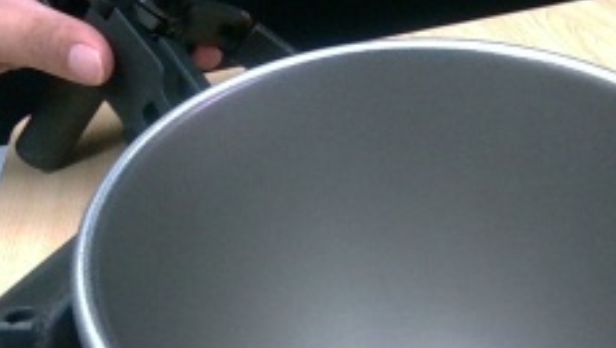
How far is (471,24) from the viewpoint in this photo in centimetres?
38.6

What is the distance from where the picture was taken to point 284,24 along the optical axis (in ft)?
3.57

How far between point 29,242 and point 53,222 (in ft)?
0.05

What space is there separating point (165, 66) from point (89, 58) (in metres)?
0.03

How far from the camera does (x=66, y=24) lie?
214mm

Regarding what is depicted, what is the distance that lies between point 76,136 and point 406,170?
0.710 ft

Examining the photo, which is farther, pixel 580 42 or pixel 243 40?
pixel 580 42

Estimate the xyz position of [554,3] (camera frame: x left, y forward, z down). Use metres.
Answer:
(-0.523, 1.188, -0.359)

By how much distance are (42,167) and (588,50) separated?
0.32 metres

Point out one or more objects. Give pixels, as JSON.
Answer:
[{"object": "steel cup", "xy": [440, 292]}]

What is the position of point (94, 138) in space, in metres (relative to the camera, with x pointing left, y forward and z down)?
(0.115, 0.316, -0.019)

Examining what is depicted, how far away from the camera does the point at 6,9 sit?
215 millimetres

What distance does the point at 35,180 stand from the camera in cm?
29.0

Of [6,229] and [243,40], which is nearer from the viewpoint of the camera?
[6,229]

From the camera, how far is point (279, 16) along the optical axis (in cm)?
107.5

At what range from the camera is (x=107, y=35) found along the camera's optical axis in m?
0.22

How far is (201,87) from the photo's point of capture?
0.22 metres
